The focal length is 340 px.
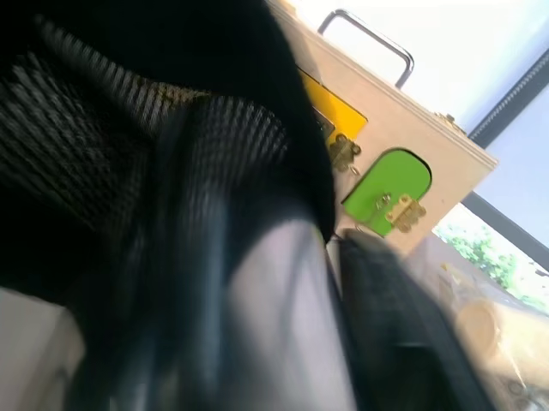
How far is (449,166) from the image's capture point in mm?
271

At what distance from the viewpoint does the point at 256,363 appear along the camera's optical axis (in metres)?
0.061

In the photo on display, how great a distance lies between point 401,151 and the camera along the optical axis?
27.4 centimetres

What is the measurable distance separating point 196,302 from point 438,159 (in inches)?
10.29

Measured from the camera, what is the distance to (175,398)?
2.17 inches

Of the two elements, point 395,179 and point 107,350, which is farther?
point 395,179

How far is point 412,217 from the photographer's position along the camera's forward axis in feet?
0.978

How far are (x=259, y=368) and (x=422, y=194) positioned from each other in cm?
26.3

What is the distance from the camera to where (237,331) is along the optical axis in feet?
0.198

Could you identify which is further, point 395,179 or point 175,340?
point 395,179

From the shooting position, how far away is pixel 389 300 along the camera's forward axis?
65 mm

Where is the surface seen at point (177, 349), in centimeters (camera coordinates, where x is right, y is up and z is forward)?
(-1.6, -2.5, 5.8)

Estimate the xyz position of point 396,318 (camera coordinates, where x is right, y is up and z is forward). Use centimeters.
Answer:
(2.4, -2.1, 6.3)

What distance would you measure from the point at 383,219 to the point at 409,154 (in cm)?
6.3

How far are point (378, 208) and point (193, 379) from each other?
0.269 metres

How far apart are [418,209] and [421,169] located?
38 mm

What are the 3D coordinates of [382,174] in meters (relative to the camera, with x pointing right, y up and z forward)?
(0.094, 0.027, 0.285)

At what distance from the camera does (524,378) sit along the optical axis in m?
0.260

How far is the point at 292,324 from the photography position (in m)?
0.064
